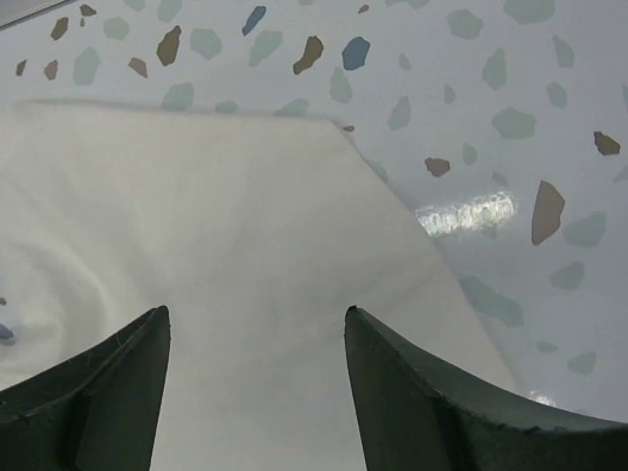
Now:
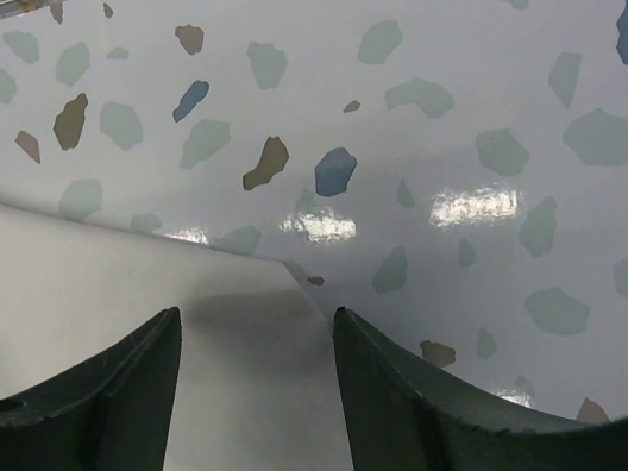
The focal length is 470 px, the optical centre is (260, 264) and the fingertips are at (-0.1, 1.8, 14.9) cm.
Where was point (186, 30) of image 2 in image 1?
out of view
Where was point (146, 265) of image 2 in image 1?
[228, 135]
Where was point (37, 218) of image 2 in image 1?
[145, 115]
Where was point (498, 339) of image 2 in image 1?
[478, 148]
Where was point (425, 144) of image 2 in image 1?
[414, 26]
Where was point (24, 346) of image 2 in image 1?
[140, 207]
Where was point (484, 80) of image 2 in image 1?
out of view
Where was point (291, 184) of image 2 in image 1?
[327, 66]
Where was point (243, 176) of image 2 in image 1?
[293, 65]
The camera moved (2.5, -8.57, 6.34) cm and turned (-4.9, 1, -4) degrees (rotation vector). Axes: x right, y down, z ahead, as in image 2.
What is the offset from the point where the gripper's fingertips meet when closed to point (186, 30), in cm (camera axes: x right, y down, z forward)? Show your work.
Same point in image 1: out of view, so can't triangulate
Depth ≈ 15.3 cm
Right of the camera = (x − centre x) × depth / focal length = (186 − 260) × 15.3 / 470 = -2.4 cm
Down from the camera = (y − centre y) × depth / focal length = (30 − 264) × 15.3 / 470 = -7.6 cm
Offset = (right, down, depth) − fingertips = (-2.4, -7.6, 15.3) − (-0.1, 1.8, 14.9) = (-2.3, -9.4, 0.4) cm
Would the fingertips close on that exact spot? no
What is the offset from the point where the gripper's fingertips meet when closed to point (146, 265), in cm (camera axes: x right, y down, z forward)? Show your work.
Same point in image 1: (228, 135)
Lens distortion: small
With the camera's turn undone = (228, 135) rotated by (4.9, -1, 4) degrees = (230, 88)
Parallax in y = 88 − 265 = -177 px
Pixels from centre = 88 − 264 = -176 px
Depth = (focal length × move down − pixels from centre × move ahead) / parallax = (470 × (-8.57) − (-176) × 6.34) / (-177) = (-4027.9 − (-1115.84)) / (-177) = -2912.06 / (-177) = 16.5 cm
Right of the camera = (x − centre x) × depth / focal length = (146 − 260) × 16.5 / 470 = -4.0 cm
Down from the camera = (y − centre y) × depth / focal length = (265 − 264) × 16.5 / 470 = 0.0 cm
Offset = (right, down, depth) − fingertips = (-4.0, 0.0, 16.5) − (-0.1, 1.8, 14.9) = (-3.9, -1.8, 1.6) cm
Would the fingertips close on that exact spot? no
